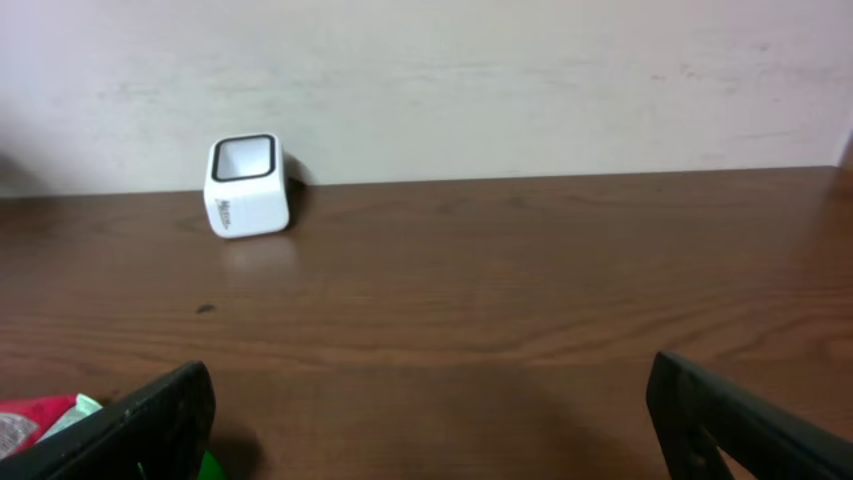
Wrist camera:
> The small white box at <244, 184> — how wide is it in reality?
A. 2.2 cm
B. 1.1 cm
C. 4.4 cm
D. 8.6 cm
D. 8.6 cm
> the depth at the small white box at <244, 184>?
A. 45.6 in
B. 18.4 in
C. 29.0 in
B. 18.4 in
